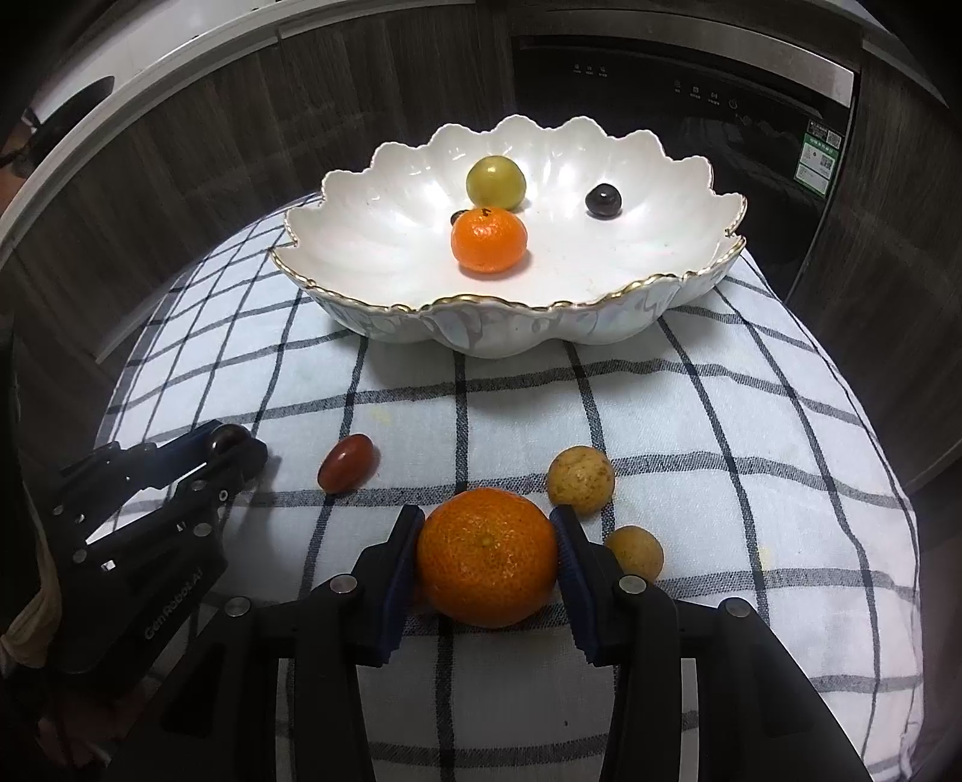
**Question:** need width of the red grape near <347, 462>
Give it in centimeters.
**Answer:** 1.9 centimeters

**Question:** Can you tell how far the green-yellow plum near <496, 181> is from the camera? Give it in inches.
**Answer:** 9.5 inches

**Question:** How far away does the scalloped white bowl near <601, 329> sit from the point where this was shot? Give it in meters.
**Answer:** 0.139 meters

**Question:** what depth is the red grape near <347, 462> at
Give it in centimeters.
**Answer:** 15.2 centimeters

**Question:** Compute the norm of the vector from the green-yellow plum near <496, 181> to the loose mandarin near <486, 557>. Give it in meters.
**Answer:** 0.262 meters

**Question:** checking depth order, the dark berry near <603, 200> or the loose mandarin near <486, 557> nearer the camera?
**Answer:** the loose mandarin

